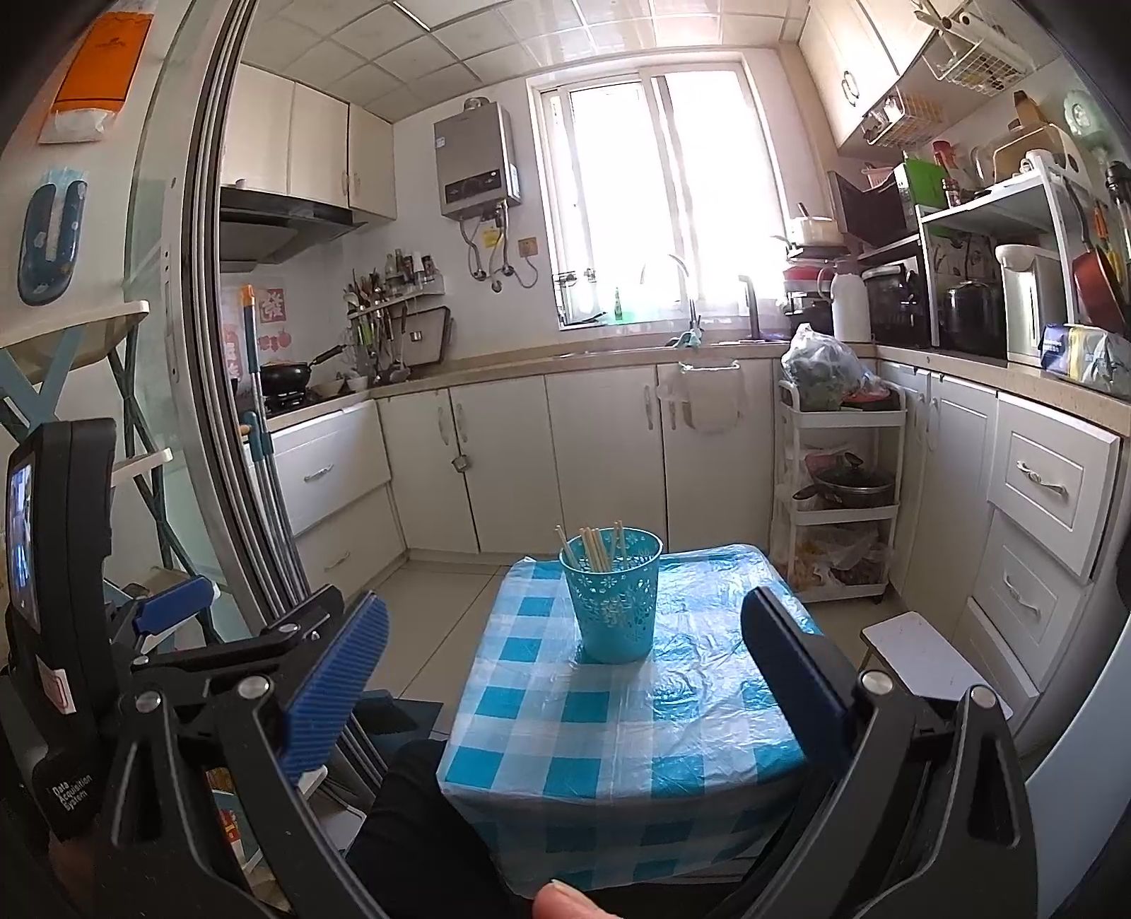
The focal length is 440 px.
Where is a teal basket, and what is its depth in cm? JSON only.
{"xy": [614, 604], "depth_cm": 51.5}
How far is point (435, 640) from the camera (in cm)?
129.3
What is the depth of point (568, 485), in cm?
150.9
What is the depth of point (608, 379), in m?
1.36
